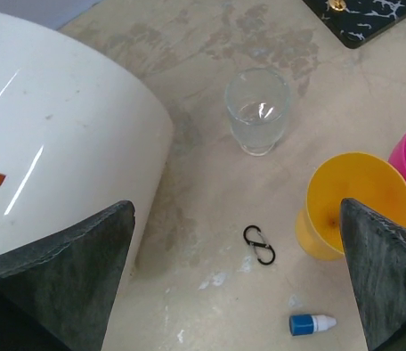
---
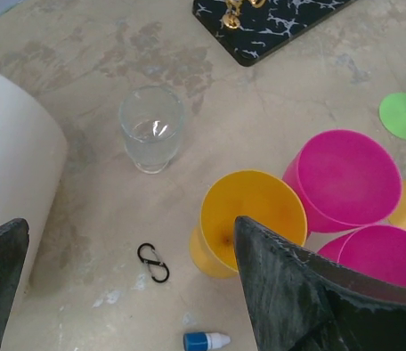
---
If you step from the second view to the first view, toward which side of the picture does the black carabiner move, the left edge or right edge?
Right edge.
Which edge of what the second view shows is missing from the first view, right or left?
Right.
